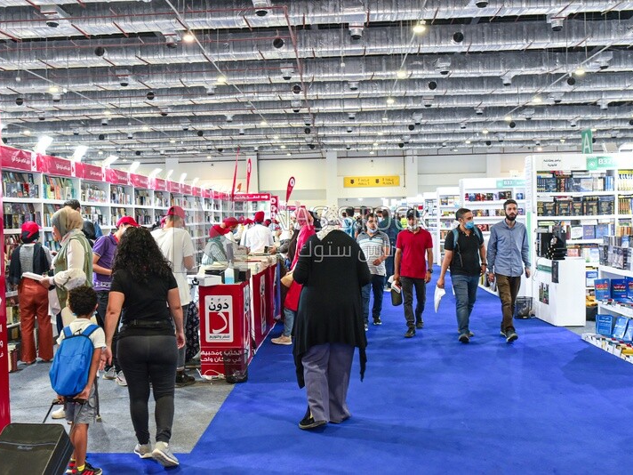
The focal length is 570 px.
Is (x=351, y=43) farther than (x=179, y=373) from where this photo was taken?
Yes

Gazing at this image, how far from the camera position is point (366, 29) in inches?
435

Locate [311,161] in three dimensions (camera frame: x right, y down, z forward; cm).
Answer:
(-26, -398, 3002)

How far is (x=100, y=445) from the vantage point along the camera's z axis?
391 cm

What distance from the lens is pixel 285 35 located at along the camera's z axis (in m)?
11.1

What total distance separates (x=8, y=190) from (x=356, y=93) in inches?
390

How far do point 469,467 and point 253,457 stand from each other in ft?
4.43

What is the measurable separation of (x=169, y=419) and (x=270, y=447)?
2.39ft

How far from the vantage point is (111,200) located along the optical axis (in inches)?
446

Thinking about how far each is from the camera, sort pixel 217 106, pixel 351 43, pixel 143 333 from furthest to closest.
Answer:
pixel 217 106, pixel 351 43, pixel 143 333

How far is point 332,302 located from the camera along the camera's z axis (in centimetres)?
414

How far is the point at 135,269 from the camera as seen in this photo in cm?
342

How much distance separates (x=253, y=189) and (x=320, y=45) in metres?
19.2

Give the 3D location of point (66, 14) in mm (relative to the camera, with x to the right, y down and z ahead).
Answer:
(-4096, -3645, 9278)

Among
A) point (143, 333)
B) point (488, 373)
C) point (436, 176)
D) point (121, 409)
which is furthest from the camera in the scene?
point (436, 176)

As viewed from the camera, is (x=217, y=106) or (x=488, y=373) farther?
(x=217, y=106)

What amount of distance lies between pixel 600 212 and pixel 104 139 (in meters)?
19.0

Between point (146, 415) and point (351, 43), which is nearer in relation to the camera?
point (146, 415)

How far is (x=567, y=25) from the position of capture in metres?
10.8

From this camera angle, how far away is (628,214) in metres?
9.93

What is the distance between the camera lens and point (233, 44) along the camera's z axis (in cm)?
1118

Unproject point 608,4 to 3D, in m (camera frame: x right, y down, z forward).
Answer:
(4.47, -3.58, 8.90)

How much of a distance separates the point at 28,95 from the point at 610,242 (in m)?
15.2
